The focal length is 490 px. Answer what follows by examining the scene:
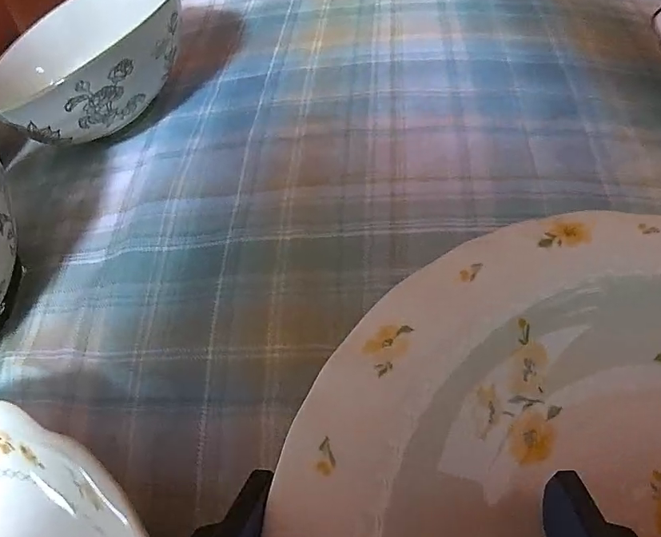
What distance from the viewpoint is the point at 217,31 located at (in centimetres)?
30.2

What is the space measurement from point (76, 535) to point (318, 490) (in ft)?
0.396

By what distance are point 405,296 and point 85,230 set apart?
0.587 feet

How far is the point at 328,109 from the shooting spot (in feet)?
0.780

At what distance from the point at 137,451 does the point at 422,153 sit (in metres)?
0.169

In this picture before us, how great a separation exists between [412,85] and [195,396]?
0.179 m

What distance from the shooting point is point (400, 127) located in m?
0.223

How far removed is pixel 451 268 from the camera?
123 millimetres

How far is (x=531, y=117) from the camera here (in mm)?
217

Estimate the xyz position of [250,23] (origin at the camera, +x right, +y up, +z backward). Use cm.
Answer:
(-5.8, 16.5, -30.0)

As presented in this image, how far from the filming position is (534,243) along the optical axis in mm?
122

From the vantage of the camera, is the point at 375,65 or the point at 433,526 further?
the point at 375,65

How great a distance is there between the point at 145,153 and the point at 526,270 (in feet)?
0.676

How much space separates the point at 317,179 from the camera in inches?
8.40

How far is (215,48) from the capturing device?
0.953 ft

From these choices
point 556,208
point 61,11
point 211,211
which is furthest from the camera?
point 61,11

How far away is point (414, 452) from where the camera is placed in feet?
0.340

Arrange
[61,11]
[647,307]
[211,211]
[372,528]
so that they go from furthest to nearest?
[61,11] > [211,211] > [647,307] > [372,528]

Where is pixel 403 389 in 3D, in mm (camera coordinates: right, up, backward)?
(16, -28, -109)

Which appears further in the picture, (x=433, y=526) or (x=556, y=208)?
(x=556, y=208)

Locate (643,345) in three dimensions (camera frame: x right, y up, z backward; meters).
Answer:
(0.089, -0.020, -0.120)

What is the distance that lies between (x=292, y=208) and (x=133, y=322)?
0.081 metres

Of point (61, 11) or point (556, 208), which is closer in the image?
point (556, 208)
